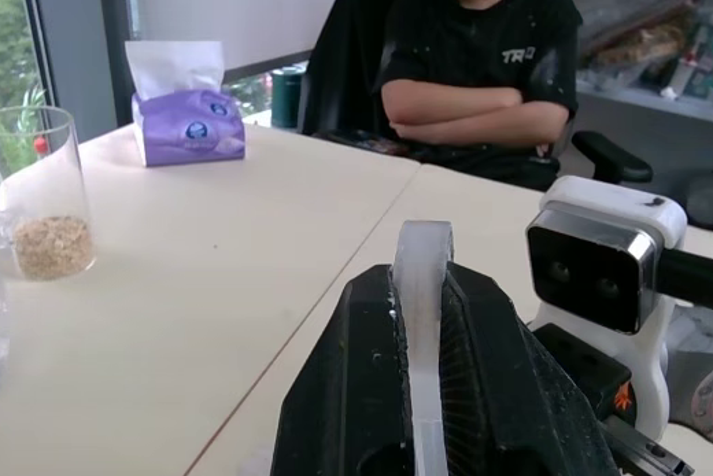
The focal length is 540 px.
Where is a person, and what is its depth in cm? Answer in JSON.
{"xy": [479, 39], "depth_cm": 105.7}
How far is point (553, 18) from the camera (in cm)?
104.4
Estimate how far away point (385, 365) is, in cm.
6.8
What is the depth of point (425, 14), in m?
1.08
